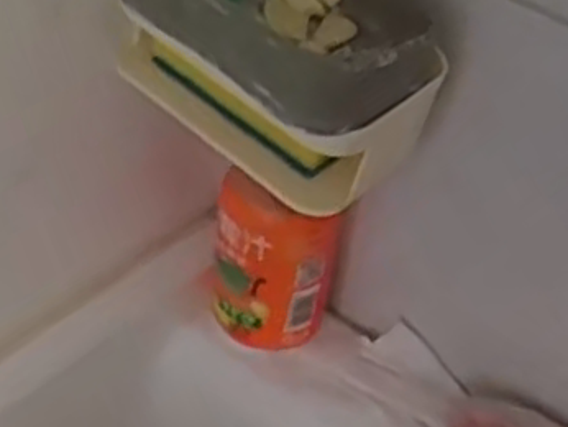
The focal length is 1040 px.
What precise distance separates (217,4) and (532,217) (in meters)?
0.194

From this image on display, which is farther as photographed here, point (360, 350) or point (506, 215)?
point (360, 350)

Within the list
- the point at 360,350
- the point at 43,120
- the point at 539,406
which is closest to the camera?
the point at 43,120

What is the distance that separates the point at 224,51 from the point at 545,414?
258 mm

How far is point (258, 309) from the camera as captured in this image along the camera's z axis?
570 millimetres

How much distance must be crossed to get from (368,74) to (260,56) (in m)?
0.043

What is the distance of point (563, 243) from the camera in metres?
0.503

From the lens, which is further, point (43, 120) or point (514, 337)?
point (514, 337)

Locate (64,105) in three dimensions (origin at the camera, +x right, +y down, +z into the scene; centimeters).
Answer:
(-10.3, -5.1, 48.4)

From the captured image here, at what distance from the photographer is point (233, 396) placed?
57.6 centimetres

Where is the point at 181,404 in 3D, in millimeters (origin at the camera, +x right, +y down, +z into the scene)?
(-59, 110, 599)

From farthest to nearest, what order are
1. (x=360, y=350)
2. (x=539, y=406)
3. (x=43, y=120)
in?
(x=360, y=350) → (x=539, y=406) → (x=43, y=120)

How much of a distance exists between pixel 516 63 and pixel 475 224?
0.315ft

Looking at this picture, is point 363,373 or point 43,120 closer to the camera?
point 43,120

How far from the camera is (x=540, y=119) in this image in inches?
18.74

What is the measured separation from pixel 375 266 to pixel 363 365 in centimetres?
5.5

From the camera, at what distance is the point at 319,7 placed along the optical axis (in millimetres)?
462

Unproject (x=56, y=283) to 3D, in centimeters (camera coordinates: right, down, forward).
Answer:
(-11.8, 3.6, 53.6)

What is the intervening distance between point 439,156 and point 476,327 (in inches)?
3.86

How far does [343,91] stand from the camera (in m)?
0.403

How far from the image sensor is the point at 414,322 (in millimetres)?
582

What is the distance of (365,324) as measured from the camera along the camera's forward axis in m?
0.607

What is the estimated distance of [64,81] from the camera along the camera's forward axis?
1.552ft
